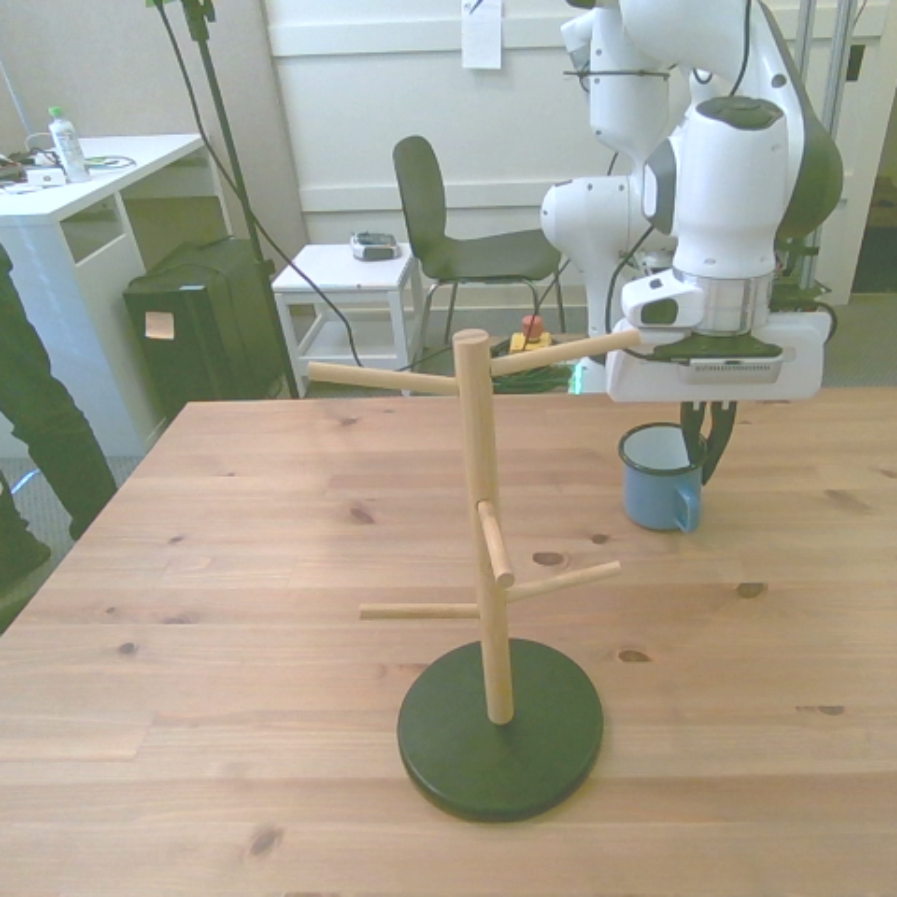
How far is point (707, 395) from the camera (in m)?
0.69
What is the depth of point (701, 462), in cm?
72.9
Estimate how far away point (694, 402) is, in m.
0.70
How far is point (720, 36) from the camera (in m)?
0.72
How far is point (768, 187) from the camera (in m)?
0.57
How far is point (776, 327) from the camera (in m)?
0.65
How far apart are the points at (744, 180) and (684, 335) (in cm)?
13.8
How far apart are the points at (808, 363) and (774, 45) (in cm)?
31.3
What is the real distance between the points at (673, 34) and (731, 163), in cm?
25.7
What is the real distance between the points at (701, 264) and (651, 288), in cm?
5.7
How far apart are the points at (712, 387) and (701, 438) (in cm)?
5.8
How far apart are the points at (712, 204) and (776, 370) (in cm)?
17.2
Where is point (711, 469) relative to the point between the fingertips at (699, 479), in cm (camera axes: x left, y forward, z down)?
-0.7, -1.8, -1.0
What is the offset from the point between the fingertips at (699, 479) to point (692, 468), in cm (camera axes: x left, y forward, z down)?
1.2, -1.9, -1.2
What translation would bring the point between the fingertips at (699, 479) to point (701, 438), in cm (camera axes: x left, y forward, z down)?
0.7, -3.6, -4.2
